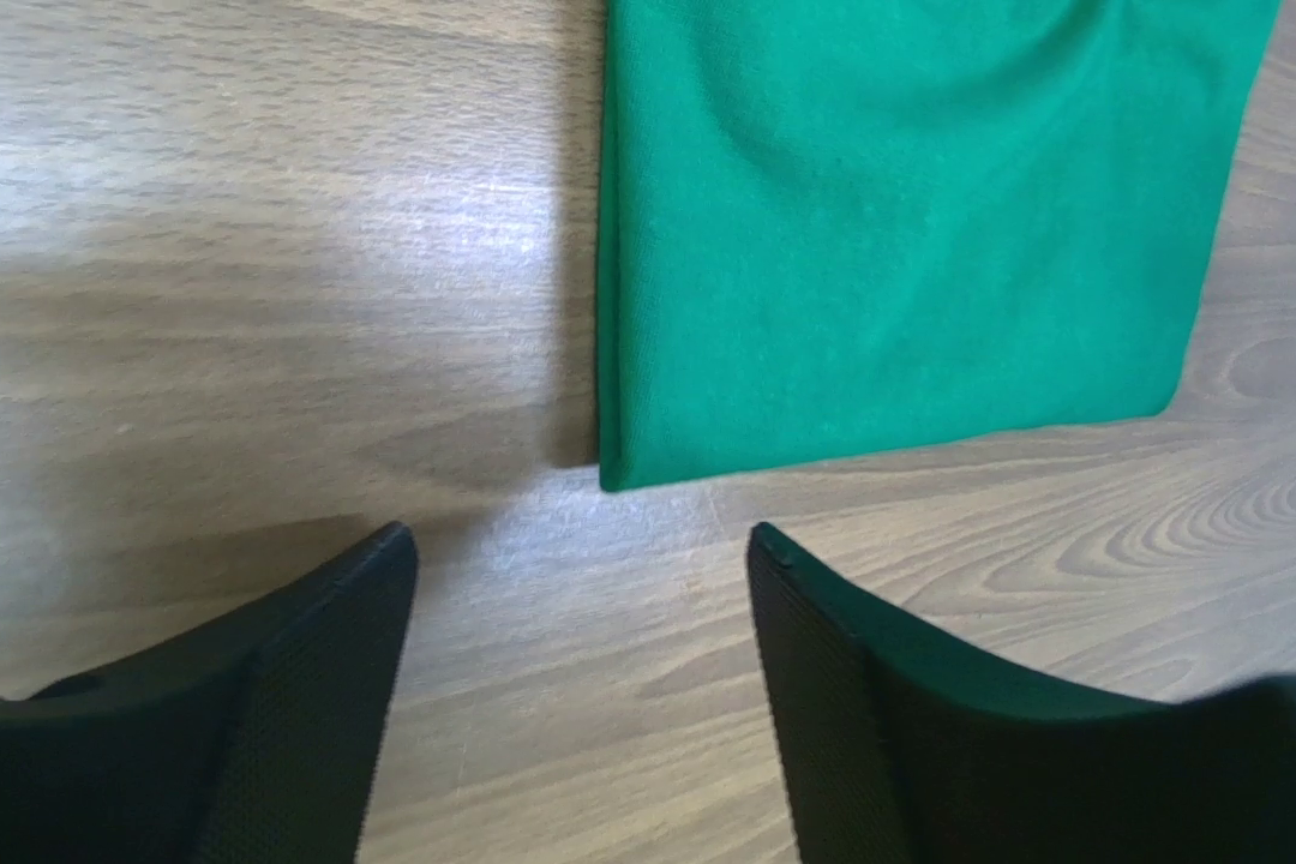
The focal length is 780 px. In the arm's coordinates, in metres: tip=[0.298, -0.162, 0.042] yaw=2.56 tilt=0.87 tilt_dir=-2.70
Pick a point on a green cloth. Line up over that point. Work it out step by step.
Green cloth: at (912, 175)
Going straight down, the gripper lands at: (519, 511)
Error right in the picture: about 0.095 m
Error up in the picture: about 0.076 m
Picture right, in the arm's axes = (cos(yaw), sin(yaw)) = (cos(2.56), sin(2.56)) = (-0.836, 0.549)
Picture up, in the arm's axes = (-sin(yaw), cos(yaw)) = (-0.549, -0.836)
Move = error right * picture right + error up * picture up = 0.095 * (-0.836, 0.549) + 0.076 * (-0.549, -0.836) = (-0.121, -0.011) m
New position = tip + move = (0.298, -0.162) + (-0.121, -0.011) = (0.177, -0.173) m
Length of the move = sqrt((-0.121)^2 + (-0.011)^2) = 0.121 m
Lined up before moving (within 0.02 m)? 0.121 >= 0.02, so no
